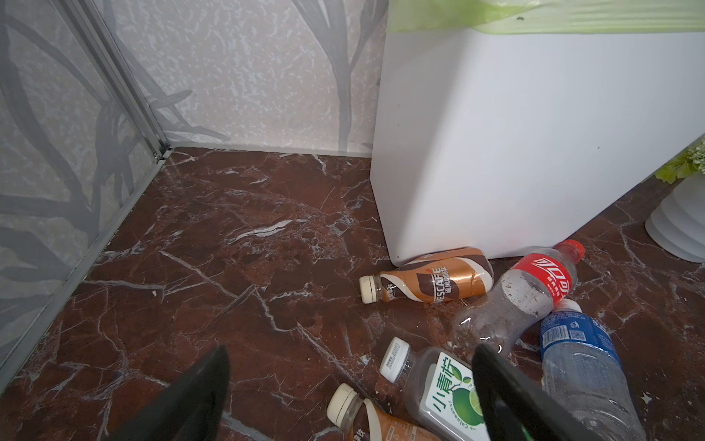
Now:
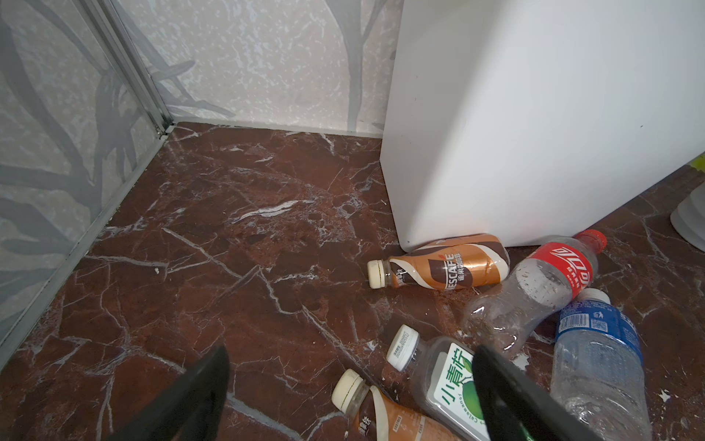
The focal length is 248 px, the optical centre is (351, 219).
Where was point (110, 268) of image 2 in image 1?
[108, 292]
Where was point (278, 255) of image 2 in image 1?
[272, 274]
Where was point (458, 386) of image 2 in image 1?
[448, 393]
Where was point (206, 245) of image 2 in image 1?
[202, 266]
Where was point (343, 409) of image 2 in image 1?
[337, 423]
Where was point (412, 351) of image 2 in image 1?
[403, 362]
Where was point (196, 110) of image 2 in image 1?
[192, 135]
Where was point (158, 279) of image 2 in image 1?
[155, 301]
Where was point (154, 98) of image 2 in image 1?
[152, 125]
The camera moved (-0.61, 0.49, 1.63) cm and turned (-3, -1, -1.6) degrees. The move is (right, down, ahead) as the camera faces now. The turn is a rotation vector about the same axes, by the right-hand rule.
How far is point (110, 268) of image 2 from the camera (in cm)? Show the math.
Match in image 1: (108, 292)
Lens distortion: small
With the camera's turn undone = (108, 292) rotated by (3, 1, 1.6) degrees = (118, 271)
Parallax in x = 118 - 110 = 8 px, too small to triangulate
Estimated depth ≈ 31.0 cm
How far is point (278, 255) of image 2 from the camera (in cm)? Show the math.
Match in image 1: (272, 274)
Lens distortion: small
With the camera's turn undone = (272, 274) rotated by (3, 1, 1.6) degrees = (276, 258)
Parallax in y = 258 - 255 = 3 px, too small to triangulate
Estimated depth ≈ 33.6 cm
